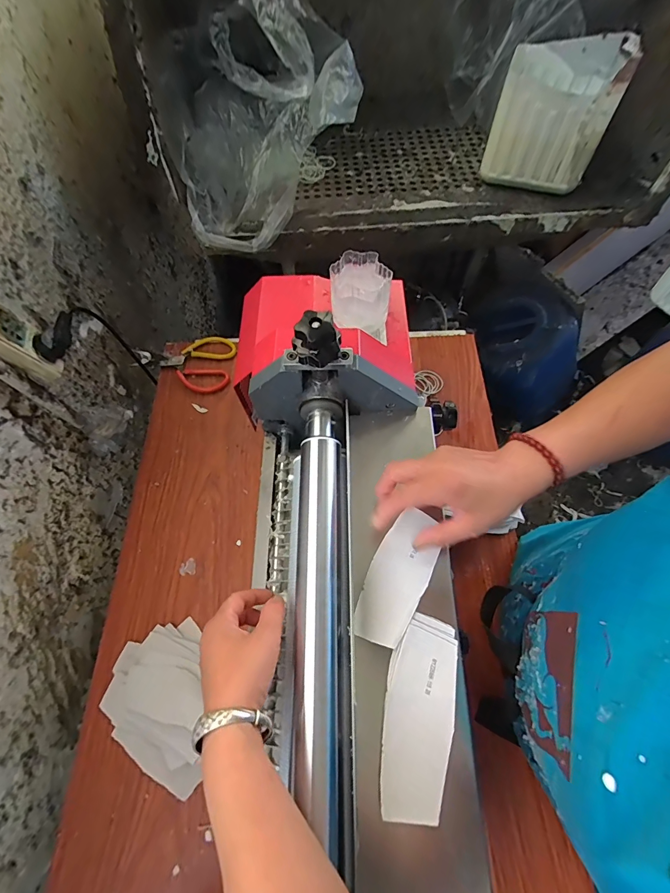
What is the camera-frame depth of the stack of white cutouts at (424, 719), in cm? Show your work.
Edge pixels: (428, 616), (409, 825)
Physical size across the line of sight: about 17.9 cm
Size in the image = sqrt((428 - 409)^2 + (825 - 616)^2) = 210 px
Focal length: about 380 px
Distance = focal length * physical size / size in the image = 380 * 17.9 / 210 = 32.4 cm
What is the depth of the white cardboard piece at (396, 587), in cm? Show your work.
Edge pixels: (424, 512), (369, 642)
Physical size across the line of sight: about 13.9 cm
Size in the image = sqrt((424 - 369)^2 + (642 - 512)^2) = 141 px
Distance = focal length * physical size / size in the image = 380 * 13.9 / 141 = 37.5 cm
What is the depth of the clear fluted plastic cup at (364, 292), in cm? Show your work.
Edge pixels: (375, 252), (375, 339)
Physical size across the line of sight: about 11.1 cm
Size in the image = 339 - 252 = 87 px
Distance = focal length * physical size / size in the image = 380 * 11.1 / 87 = 48.5 cm
